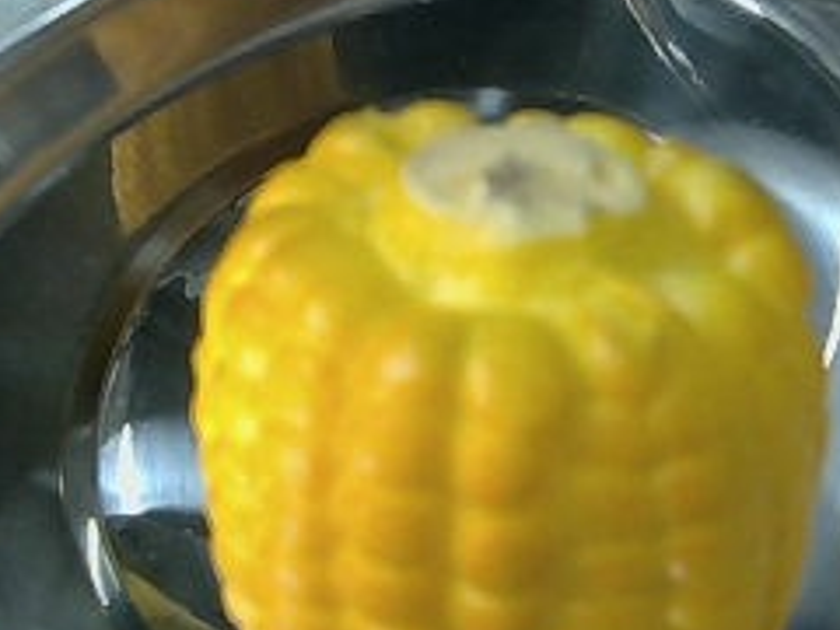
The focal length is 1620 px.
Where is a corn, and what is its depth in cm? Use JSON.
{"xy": [512, 407], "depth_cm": 10.7}
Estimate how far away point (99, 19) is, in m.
0.174
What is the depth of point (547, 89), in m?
0.251
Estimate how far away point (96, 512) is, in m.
0.274
